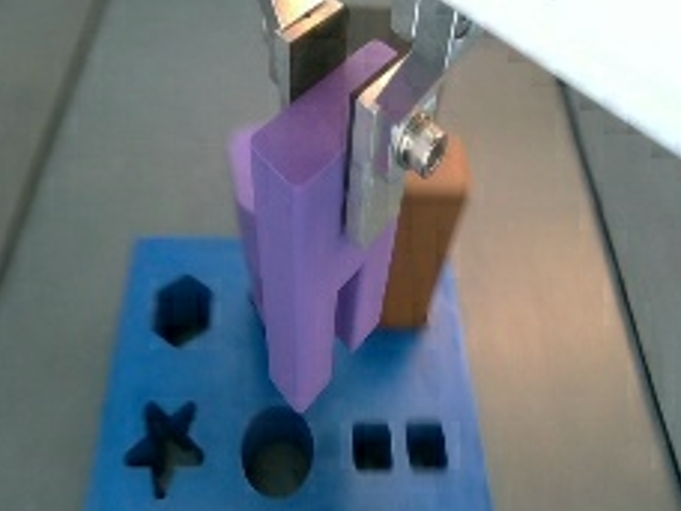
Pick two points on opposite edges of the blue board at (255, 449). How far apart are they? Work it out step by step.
True size ≈ 22.4 cm
Opposite edges: (100, 449), (479, 449)
Apparent size = 479 - 100 = 379 px
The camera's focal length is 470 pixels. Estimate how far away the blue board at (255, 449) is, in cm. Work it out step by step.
Depth = focal length * true size / apparent size = 470 * 22.4 / 379 = 27.8 cm
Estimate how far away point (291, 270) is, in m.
0.150
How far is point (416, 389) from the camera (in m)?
0.294
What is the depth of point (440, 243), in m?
0.256
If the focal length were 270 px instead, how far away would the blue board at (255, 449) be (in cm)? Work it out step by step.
Depth = focal length * true size / apparent size = 270 * 22.4 / 379 = 16.0 cm
